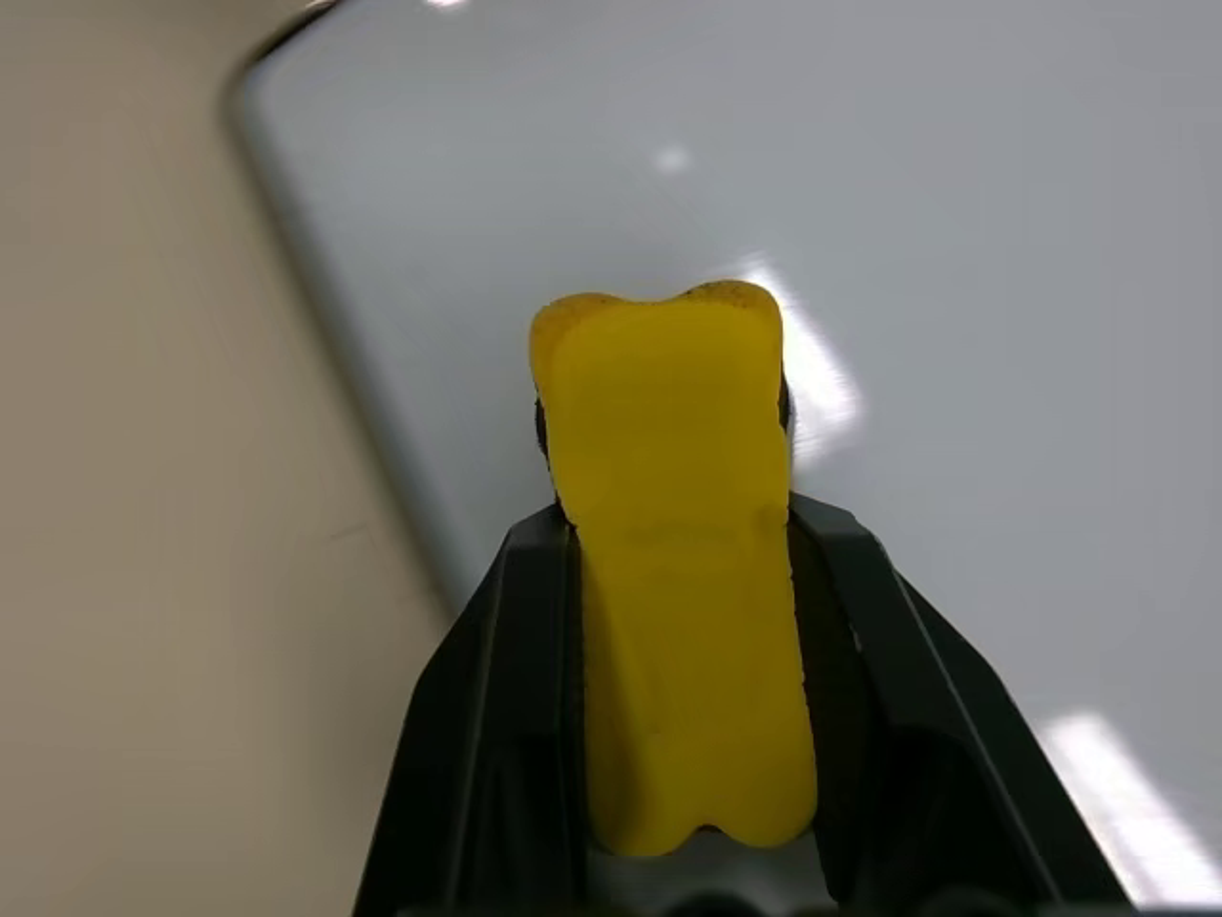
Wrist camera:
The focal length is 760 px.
the eraser at (671, 574) width, estimated	0.023 meters.
the eraser at (671, 574) end-to-end length	0.058 meters.
